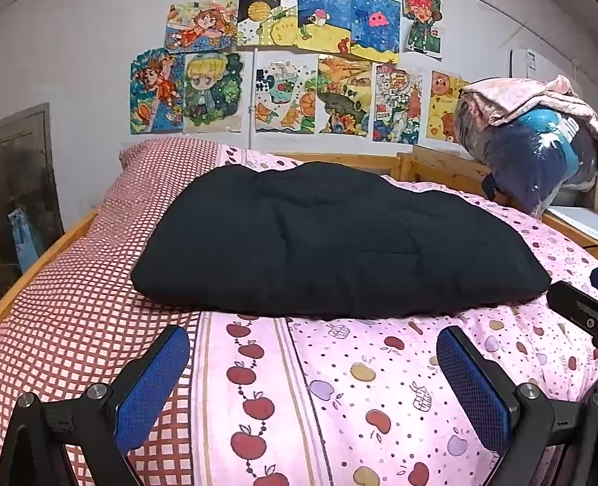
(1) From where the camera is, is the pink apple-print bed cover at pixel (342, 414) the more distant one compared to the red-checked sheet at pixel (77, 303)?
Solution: No.
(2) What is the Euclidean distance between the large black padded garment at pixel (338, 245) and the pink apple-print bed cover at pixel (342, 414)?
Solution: Approx. 5 inches.
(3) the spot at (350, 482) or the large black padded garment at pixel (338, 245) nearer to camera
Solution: The spot at (350, 482).
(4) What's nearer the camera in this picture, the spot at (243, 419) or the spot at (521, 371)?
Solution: The spot at (243, 419).
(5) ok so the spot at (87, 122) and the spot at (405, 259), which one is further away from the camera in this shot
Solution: The spot at (87, 122).
